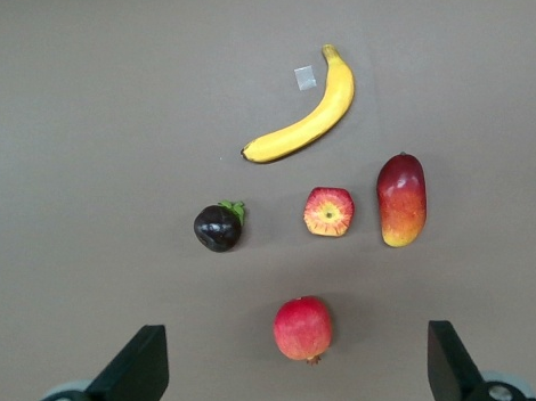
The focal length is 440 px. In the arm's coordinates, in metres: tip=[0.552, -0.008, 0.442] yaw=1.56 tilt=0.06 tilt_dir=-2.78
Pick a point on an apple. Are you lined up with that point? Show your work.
Apple: pixel (329, 213)
Spot straight below the gripper: (327, 203)
Gap right in the picture ≈ 0.002 m
Gap up in the picture ≈ -0.013 m
Picture right, in the arm's axes = (cos(yaw), sin(yaw)) = (cos(1.56), sin(1.56)) = (0.011, 1.000)
Picture up, in the arm's axes = (-sin(yaw), cos(yaw)) = (-1.000, 0.011)
Move = gap right × picture right + gap up × picture up = 0.002 × (0.011, 1.000) + (-0.013) × (-1.000, 0.011) = (0.013, 0.002) m
Goal = tip + move = (0.552, -0.008) + (0.013, 0.002) = (0.565, -0.006) m
Distance to move = √(0.013² + 0.002²) = 0.013 m
Lined up (within 0.02 m)? 0.013 < 0.02, so yes
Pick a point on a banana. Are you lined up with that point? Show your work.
Banana: pixel (309, 116)
Spot straight below the gripper: (327, 203)
Gap right in the picture ≈ -0.022 m
Gap up in the picture ≈ 0.111 m
Picture right, in the arm's axes = (cos(yaw), sin(yaw)) = (cos(1.56), sin(1.56)) = (0.011, 1.000)
Picture up, in the arm's axes = (-sin(yaw), cos(yaw)) = (-1.000, 0.011)
Move = gap right × picture right + gap up × picture up = -0.022 × (0.011, 1.000) + 0.111 × (-1.000, 0.011) = (-0.111, -0.021) m
Goal = tip + move = (0.552, -0.008) + (-0.111, -0.021) = (0.441, -0.029) m
Distance to move = √((-0.111)² + (-0.021)²) = 0.113 m
Lined up (within 0.02 m)? 0.113 ≥ 0.02, so no
